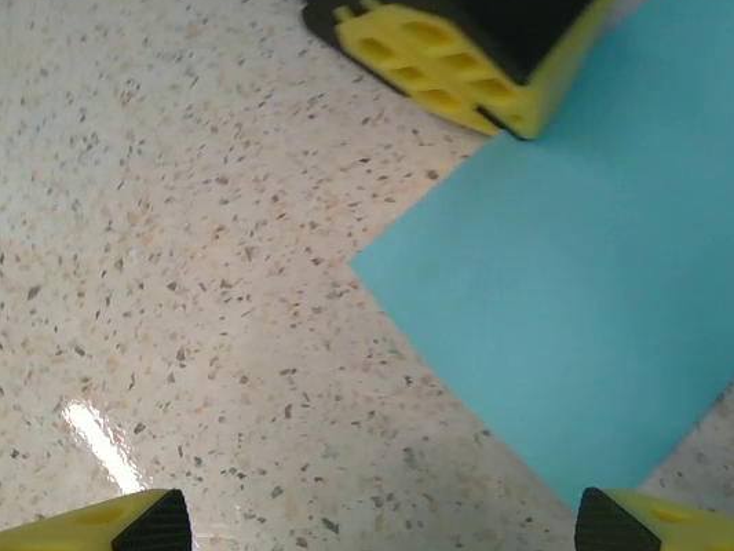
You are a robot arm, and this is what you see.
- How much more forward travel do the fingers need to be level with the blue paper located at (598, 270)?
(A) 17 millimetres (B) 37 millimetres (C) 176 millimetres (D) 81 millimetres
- (D)
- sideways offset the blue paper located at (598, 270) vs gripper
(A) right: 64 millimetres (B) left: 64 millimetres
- (A)
